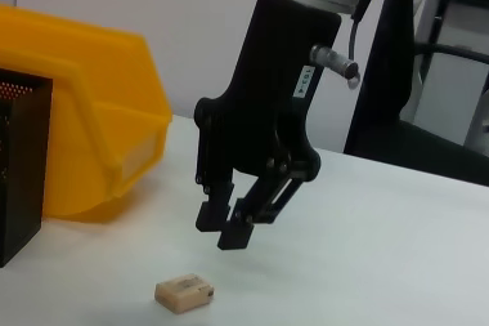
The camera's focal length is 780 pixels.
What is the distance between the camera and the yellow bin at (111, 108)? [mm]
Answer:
~650mm.
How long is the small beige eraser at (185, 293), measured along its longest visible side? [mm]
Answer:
~34mm.
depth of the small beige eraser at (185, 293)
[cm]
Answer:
~48.5cm.
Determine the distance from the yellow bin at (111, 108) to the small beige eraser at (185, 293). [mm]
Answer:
~228mm.
